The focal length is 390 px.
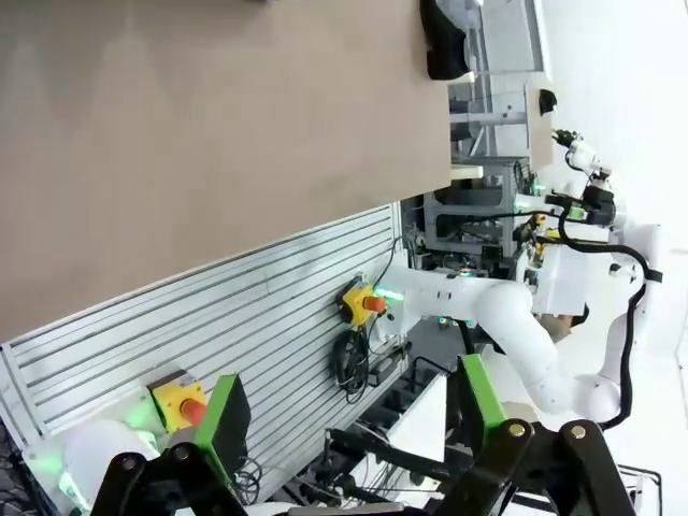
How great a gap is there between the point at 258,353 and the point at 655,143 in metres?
3.90

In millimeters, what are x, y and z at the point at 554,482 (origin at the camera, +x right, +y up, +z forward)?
(64, -68, 96)

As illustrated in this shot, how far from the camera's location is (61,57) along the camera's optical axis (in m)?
0.27

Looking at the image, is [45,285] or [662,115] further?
[662,115]

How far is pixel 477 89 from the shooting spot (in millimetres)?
3558

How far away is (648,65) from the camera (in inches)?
99.50

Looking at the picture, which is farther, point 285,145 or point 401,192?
point 401,192

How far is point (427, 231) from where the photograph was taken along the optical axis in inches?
117.45

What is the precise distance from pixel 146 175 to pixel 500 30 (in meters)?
4.08

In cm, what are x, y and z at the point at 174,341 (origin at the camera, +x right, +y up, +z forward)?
(-27.8, -12.6, 58.5)

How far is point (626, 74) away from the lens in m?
2.70

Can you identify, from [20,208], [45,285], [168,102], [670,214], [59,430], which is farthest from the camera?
[670,214]

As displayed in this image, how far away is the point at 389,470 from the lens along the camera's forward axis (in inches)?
41.37

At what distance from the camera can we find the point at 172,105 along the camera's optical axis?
39.4 cm

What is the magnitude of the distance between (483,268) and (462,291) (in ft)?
6.64

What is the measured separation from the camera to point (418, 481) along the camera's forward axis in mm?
1201

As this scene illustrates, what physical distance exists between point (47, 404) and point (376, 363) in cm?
85.9

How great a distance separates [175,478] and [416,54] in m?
0.96

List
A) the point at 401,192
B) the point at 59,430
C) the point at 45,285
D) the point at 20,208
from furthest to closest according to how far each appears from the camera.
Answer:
the point at 401,192
the point at 59,430
the point at 45,285
the point at 20,208

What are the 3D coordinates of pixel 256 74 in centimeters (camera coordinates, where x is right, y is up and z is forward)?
(-12.3, 25.8, 48.4)

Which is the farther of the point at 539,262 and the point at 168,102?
the point at 539,262

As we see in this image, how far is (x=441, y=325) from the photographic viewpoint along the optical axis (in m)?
3.48

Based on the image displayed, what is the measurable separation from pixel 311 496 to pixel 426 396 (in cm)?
49.8
